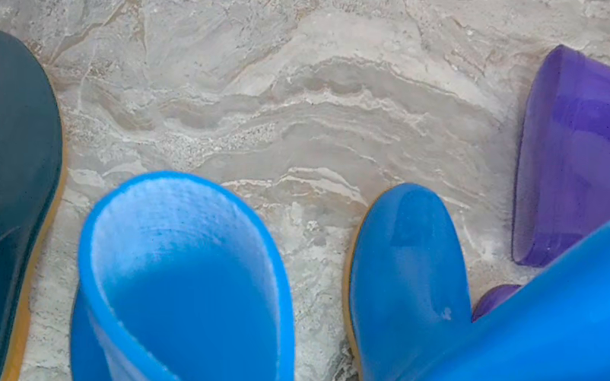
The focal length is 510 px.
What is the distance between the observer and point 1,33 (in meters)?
0.349

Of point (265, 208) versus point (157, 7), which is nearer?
point (265, 208)

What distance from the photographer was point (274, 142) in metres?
0.410

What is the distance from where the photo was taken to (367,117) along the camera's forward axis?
0.439m

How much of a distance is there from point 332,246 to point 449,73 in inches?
7.45

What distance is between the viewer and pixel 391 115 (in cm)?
44.6

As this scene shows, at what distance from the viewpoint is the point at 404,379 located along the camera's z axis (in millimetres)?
255

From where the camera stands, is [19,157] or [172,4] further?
[172,4]

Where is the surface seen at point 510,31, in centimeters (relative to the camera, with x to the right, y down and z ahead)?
(18.1, -12.7, 51.2)

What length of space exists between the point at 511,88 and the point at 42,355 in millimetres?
429

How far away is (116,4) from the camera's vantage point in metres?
0.429

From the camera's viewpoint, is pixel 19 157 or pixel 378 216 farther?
pixel 378 216

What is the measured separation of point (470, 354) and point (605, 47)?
1.393ft

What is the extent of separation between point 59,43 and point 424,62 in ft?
0.979

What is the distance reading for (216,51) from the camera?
43.2 cm

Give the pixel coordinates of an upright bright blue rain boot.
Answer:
(181,331)

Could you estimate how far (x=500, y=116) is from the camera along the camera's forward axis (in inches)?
18.52

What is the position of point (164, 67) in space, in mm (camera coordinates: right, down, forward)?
(-112, -87, 415)
